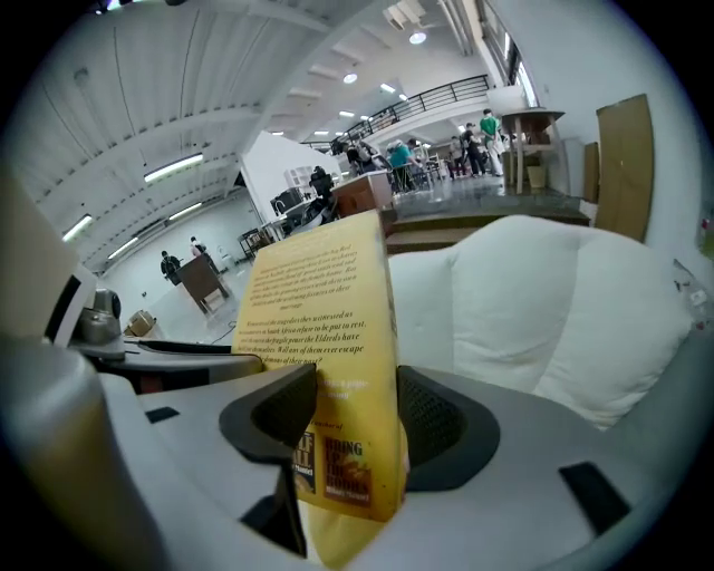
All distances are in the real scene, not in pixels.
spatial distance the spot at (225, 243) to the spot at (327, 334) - 746.3cm
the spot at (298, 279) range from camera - 14.4cm
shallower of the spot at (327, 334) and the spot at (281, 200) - The spot at (327, 334)
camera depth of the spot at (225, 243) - 547.0cm
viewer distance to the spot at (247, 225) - 595.4cm
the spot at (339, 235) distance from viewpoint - 14.9cm
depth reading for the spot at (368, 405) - 9.8cm
